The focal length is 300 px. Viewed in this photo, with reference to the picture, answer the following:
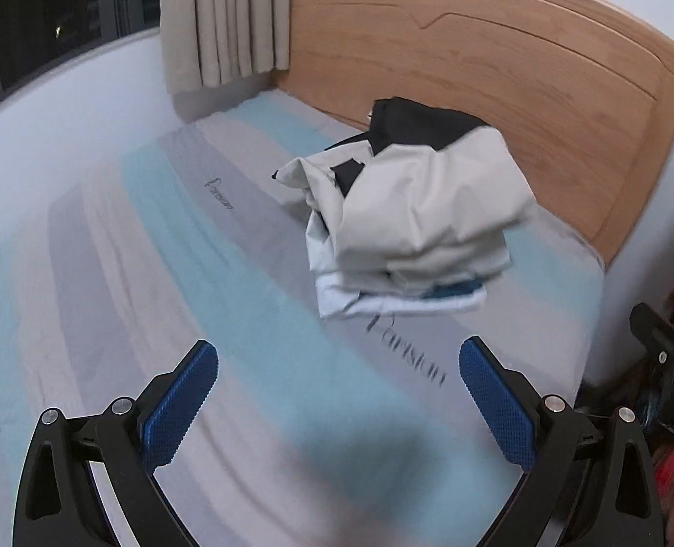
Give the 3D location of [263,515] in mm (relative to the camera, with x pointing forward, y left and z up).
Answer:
(266, 88, -292)

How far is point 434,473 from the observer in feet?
0.97

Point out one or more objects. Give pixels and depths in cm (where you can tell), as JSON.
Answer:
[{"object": "wooden headboard", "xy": [510, 68], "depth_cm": 45.9}, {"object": "striped bed", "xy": [222, 283], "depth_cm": 49.4}, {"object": "curtain", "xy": [222, 9]}, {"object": "dark window", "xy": [61, 14]}]

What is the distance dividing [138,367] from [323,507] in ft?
1.10

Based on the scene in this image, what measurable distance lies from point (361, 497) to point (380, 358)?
0.19 meters

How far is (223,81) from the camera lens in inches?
32.16

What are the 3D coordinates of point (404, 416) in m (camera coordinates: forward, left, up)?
(0.350, -0.086, -0.185)

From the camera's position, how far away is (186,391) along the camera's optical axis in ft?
0.27

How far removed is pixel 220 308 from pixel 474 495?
467 millimetres

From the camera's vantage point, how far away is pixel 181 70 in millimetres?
685

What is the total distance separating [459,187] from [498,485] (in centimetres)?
38.7

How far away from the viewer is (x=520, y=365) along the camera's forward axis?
375mm

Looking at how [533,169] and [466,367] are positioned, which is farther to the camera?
[533,169]

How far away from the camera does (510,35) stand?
1.339 ft

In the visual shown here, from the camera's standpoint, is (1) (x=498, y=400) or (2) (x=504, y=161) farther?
(2) (x=504, y=161)

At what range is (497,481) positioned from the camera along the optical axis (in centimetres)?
27.8

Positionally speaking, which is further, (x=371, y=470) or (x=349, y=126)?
(x=349, y=126)

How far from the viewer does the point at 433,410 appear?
1.154 ft
